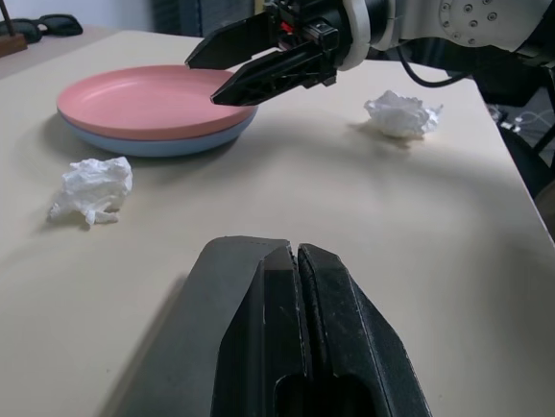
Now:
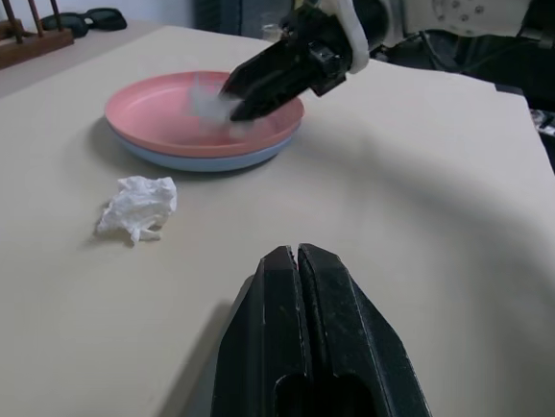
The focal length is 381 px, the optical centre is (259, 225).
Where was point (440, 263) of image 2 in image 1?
[403, 227]
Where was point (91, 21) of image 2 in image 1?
[45, 27]
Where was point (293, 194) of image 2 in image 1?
[254, 173]
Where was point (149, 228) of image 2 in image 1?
[105, 210]
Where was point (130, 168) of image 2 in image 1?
[85, 157]
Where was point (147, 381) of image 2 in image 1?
[103, 357]
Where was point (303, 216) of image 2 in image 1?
[265, 192]
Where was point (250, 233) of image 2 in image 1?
[211, 210]
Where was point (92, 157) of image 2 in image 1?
[45, 149]
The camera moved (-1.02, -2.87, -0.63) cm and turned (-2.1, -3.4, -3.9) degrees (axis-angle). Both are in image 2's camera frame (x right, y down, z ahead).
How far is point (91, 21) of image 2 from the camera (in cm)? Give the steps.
Same point in image 1: (45, 27)
Lens distortion: small
Without the rotation = (45, 27) rotated by (2.1, 3.4, 3.9) degrees = (84, 2)
Parallax in y = 2 - 21 = -19 px
Pixels from centre = 2 - 225 = -223 px
Depth = (focal length * move down - pixels from centre * move ahead) / parallax = (381 * (-2.87) - (-223) * (-0.63)) / (-19) = (-1093.47 - 140.49) / (-19) = -1233.96 / (-19) = 64.9 cm
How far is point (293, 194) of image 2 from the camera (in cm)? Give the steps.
Same point in image 1: (254, 173)
Lens distortion: small
Without the rotation = (254, 173) rotated by (2.1, 3.4, 3.9) degrees = (281, 159)
Parallax in y = 159 - 194 = -35 px
Pixels from centre = 159 - 225 = -66 px
Depth = (focal length * move down - pixels from centre * move ahead) / parallax = (381 * (-2.87) - (-66) * (-0.63)) / (-35) = (-1093.47 - 41.58) / (-35) = -1135.05 / (-35) = 32.4 cm
